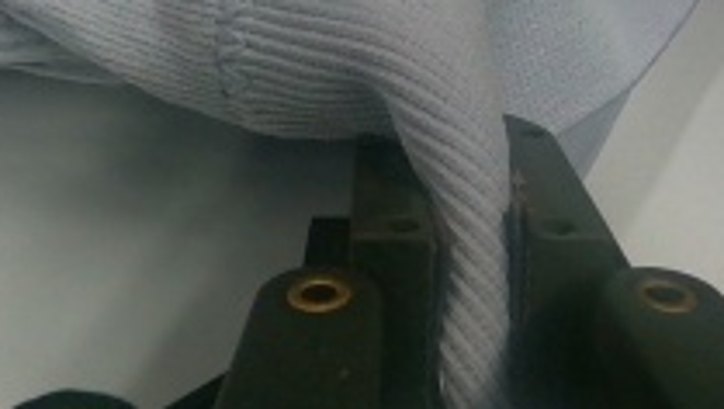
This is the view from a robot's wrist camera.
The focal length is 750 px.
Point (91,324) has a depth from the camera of 14.7 centimeters.
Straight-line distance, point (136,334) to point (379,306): 8.8 centimeters.
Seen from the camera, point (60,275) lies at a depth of 14.9 centimeters.
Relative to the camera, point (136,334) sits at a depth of 14.6 centimeters.
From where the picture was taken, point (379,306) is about 7.2 centimeters away.
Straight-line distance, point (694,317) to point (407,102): 3.9 centimeters.
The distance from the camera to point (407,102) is 8.9 centimeters.
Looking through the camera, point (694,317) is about 7.0 centimeters away.
